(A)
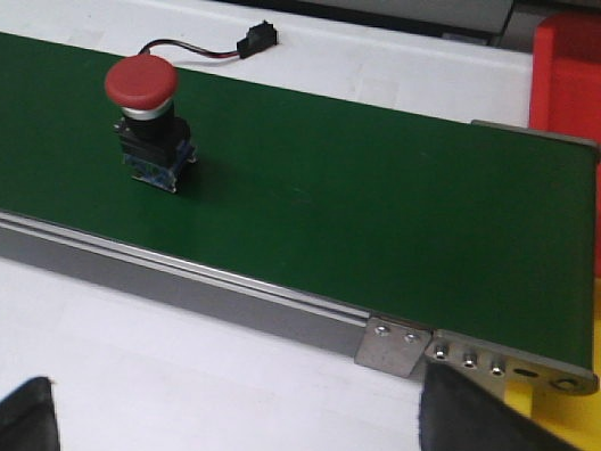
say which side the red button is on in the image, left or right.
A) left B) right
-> A)
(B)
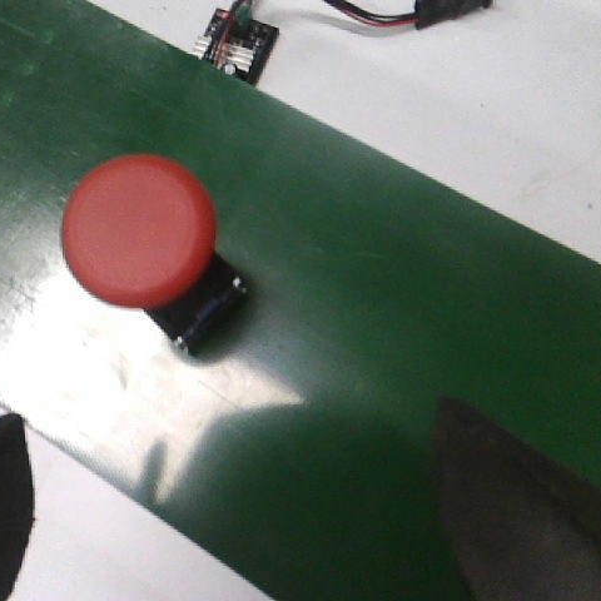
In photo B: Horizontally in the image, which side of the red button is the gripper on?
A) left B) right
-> B)
